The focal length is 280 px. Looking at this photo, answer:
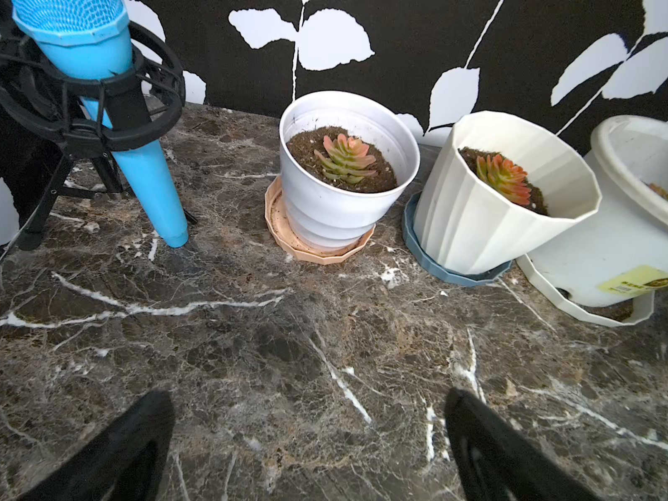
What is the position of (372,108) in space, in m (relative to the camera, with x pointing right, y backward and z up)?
(0.038, -0.292, 0.138)

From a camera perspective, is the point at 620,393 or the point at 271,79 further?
the point at 271,79

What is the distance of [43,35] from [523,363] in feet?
1.399

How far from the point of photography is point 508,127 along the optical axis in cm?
32.6

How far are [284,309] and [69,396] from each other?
7.22 inches

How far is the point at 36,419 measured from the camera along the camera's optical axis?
7.64 inches

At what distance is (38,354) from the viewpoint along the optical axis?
0.214 metres

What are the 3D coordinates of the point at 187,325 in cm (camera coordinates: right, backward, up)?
(-13.8, -25.2, -6.6)

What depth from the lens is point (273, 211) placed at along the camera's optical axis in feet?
1.079

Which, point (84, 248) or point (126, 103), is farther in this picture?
point (84, 248)

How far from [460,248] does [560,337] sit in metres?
0.153

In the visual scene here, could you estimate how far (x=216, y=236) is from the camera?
30.6 centimetres

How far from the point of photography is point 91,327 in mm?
232

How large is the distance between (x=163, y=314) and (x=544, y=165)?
1.345 feet

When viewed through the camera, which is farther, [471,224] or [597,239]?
[597,239]

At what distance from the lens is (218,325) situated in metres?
0.259

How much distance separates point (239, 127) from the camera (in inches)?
16.10
